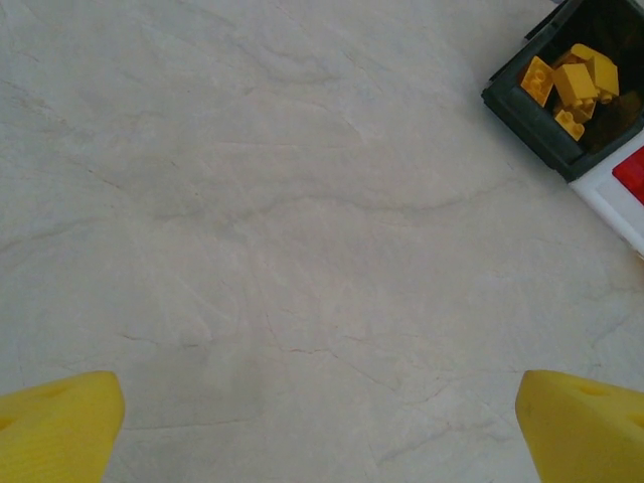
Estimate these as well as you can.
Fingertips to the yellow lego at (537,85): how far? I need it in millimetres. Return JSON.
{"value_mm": 419}

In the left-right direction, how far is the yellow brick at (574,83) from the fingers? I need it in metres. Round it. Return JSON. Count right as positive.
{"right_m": 0.25}

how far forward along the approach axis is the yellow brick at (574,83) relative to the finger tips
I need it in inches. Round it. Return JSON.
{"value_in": 14}

